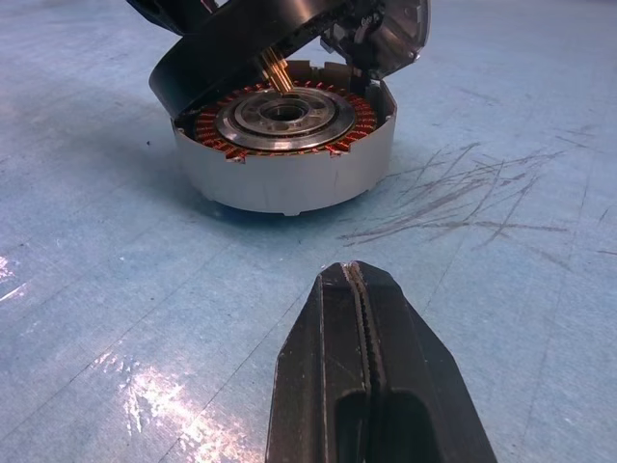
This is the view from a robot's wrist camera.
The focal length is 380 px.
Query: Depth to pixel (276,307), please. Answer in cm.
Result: 12.6 cm
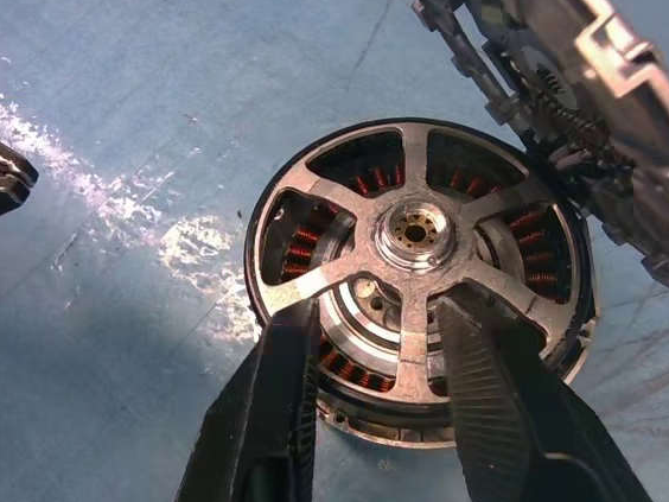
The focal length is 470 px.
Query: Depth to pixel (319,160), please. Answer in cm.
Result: 11.6 cm
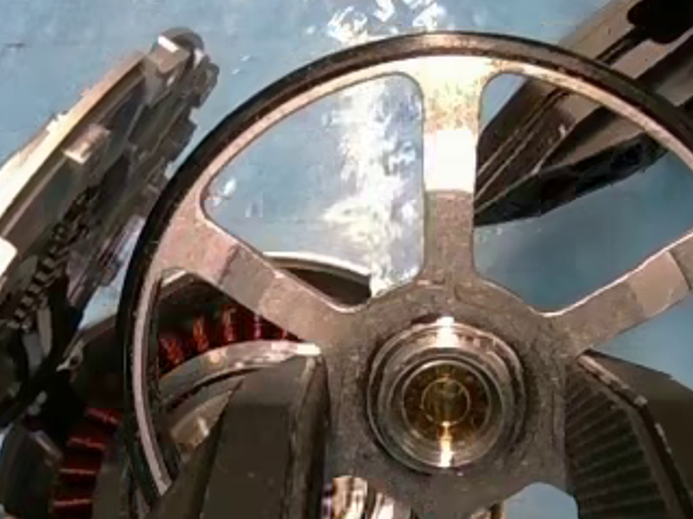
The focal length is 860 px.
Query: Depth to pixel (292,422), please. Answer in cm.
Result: 8.1 cm
